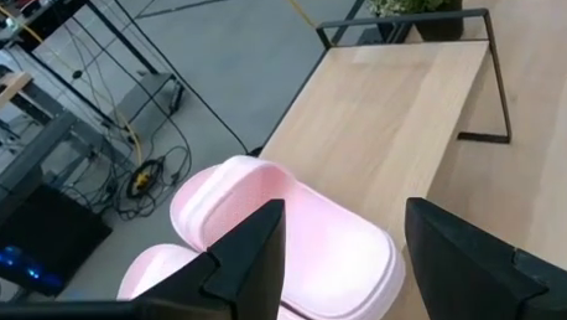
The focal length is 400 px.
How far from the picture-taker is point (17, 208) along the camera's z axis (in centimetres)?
205.9

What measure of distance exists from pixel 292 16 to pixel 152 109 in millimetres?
1232

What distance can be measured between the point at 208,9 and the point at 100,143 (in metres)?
1.86

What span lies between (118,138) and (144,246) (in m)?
0.99

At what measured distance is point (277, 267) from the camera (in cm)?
9.1

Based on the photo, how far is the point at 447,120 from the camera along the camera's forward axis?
341 mm

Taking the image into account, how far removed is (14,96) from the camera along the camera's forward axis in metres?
2.29

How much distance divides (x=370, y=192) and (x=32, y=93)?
99.08 inches

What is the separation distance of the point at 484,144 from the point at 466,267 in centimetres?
46.0

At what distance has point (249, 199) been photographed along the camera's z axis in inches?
13.36

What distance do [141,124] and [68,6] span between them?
87.8 centimetres

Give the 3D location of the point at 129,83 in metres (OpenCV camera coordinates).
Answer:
(-1.229, -0.611, 3.239)

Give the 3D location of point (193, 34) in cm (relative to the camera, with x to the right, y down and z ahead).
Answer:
(-80.4, -113.0, 359.3)

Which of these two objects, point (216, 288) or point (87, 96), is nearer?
point (216, 288)

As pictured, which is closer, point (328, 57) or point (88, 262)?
point (328, 57)

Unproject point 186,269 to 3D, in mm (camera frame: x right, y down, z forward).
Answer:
(-16, 18, 68)

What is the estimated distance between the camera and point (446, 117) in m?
0.34

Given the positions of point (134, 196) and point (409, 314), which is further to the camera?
point (134, 196)

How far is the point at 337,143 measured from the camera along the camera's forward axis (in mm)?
394

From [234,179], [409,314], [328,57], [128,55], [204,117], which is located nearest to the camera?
[234,179]

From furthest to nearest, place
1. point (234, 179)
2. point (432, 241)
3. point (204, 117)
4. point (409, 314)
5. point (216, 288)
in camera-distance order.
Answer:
point (204, 117), point (409, 314), point (234, 179), point (432, 241), point (216, 288)

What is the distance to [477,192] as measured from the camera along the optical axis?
17.52 inches

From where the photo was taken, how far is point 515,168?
0.44m
